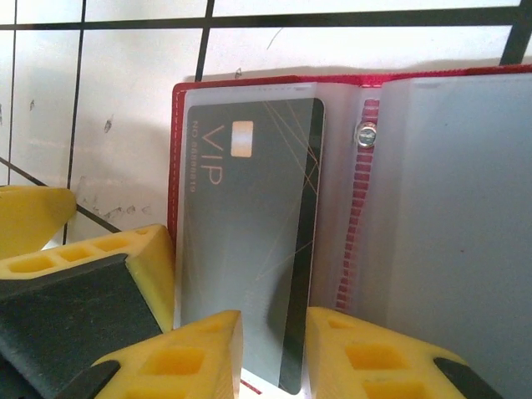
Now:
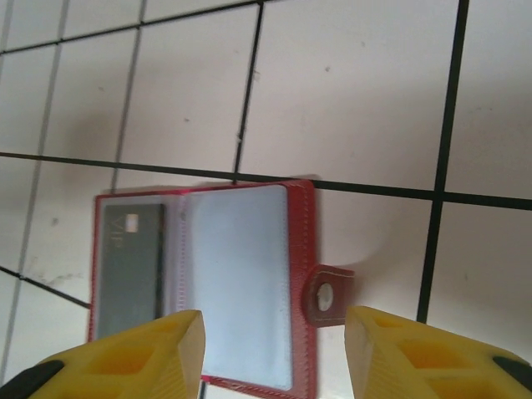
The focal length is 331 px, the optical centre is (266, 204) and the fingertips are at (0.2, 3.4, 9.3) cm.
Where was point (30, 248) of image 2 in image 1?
[76, 162]
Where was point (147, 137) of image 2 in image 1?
out of view
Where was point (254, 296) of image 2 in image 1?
out of view
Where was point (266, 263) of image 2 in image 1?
out of view
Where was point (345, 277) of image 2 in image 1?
out of view
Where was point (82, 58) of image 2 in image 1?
out of view
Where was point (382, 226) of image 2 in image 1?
out of view
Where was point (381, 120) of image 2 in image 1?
out of view
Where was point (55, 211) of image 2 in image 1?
[108, 109]
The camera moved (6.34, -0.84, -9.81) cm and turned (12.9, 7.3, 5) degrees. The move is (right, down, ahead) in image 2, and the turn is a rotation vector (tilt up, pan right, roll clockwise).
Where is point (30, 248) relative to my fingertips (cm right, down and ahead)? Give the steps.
Same point in image 1: (76, 162)
Lens distortion: small, but the parallax is too slight for a reliable depth
Estimated depth ~ 26.9 cm
Right of the camera ~ -19.4 cm
Down from the camera ~ 3.6 cm
From the fingertips = (right, down, depth) - fingertips = (-19.4, 3.6, 26.9) - (0.2, 3.4, 9.3) = (-19.6, 0.2, 17.6) cm
Between the fingers? no
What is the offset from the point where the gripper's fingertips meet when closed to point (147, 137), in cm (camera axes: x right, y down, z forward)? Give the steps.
Same point in image 1: out of view, so can't triangulate
Estimated depth ~ 21.6 cm
Right of the camera = (x - centre x) * depth / focal length = (147 - 266) * 21.6 / 331 = -7.8 cm
Down from the camera = (y - centre y) * depth / focal length = (137 - 204) * 21.6 / 331 = -4.4 cm
From the fingertips = (right, down, depth) - fingertips = (-7.8, -4.4, 21.6) - (0.2, 3.4, 9.3) = (-8.0, -7.8, 12.3) cm
Between the fingers? no
